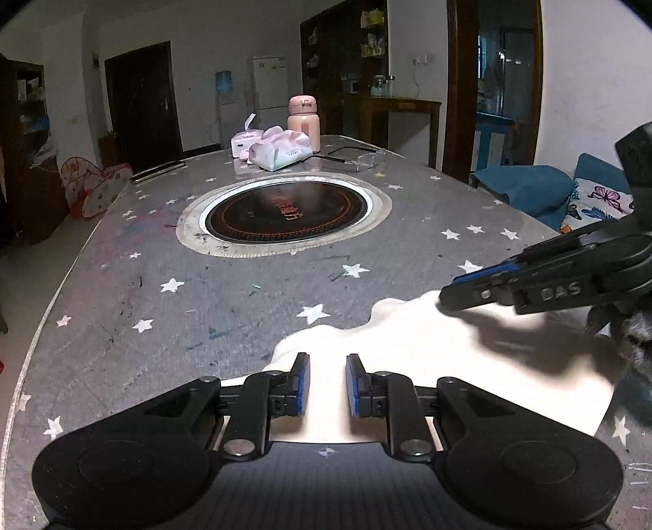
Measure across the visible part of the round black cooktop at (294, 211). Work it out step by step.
Actual size ~ 23.3 cm
Opposite edges: (206, 222), (366, 203)
Size in pixels = sqrt((366 - 206)**2 + (222 - 203)**2) = 161 px
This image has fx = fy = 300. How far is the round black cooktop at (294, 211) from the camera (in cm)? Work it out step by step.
Distance = focal length * actual size / size in pixels = 300 * 23.3 / 161 = 43.4 cm
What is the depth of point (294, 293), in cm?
25.8
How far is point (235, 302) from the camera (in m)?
0.251
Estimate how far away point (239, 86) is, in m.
3.693
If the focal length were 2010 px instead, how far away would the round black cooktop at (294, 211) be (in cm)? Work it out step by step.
Distance = focal length * actual size / size in pixels = 2010 * 23.3 / 161 = 290.9 cm
